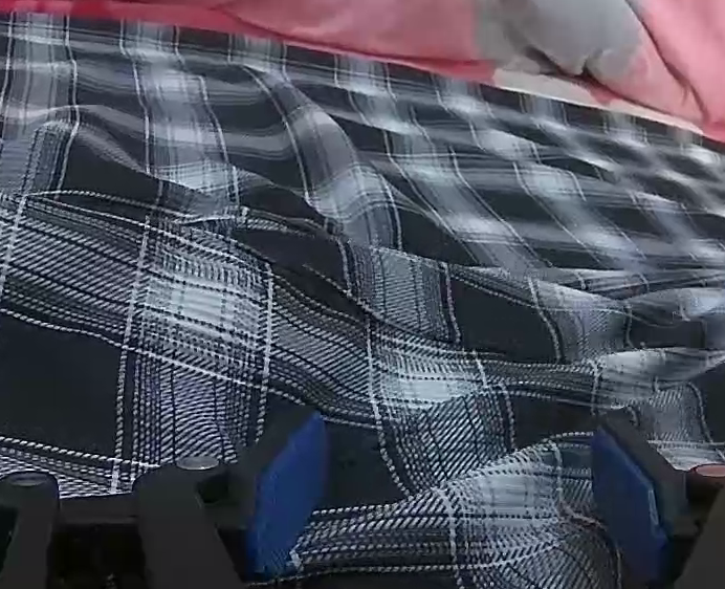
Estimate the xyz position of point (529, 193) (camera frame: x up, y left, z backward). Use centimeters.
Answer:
(4.7, -7.8, -35.9)

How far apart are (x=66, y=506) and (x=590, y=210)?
31.1 centimetres

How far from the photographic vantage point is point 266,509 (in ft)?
0.334

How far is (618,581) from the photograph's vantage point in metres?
0.143

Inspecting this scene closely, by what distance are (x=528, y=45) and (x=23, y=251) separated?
46.2 centimetres

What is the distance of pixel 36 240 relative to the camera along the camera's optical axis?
0.535ft

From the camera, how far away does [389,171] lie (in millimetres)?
343

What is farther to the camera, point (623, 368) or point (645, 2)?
point (645, 2)

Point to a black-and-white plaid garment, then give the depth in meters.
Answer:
(38, 295), 0.158 meters

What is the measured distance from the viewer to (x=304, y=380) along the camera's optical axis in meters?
0.170

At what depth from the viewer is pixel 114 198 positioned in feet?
0.708

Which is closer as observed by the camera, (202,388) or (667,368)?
(202,388)

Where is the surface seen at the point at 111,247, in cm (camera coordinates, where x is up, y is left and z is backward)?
(1.0, 5.7, -17.0)

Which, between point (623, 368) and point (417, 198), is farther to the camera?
point (417, 198)

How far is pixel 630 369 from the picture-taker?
0.217m

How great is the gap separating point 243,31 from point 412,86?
0.111m

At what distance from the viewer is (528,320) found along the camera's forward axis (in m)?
0.220

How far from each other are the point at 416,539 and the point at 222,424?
0.045 meters
